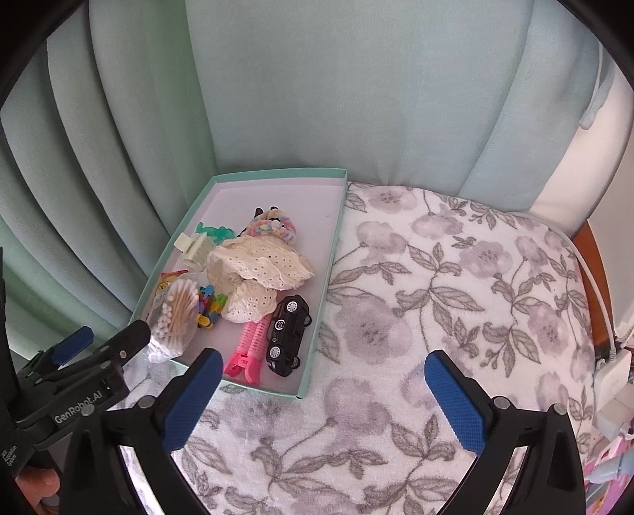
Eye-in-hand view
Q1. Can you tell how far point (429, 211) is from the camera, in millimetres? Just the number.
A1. 297

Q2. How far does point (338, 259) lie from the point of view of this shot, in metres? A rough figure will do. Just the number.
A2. 0.28

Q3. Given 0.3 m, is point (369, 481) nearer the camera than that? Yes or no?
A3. yes

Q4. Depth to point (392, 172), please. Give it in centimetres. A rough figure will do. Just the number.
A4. 31

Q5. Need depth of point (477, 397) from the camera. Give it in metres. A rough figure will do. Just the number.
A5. 0.06

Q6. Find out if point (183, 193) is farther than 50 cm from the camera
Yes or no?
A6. no

